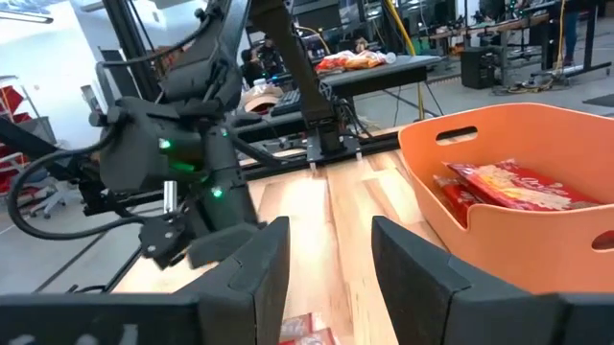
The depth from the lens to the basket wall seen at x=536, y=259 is 229mm.
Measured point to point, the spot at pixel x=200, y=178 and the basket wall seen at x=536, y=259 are 288mm apart.
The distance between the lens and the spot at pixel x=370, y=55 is 1056mm.
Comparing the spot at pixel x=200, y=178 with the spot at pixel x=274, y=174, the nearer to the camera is the spot at pixel x=200, y=178.
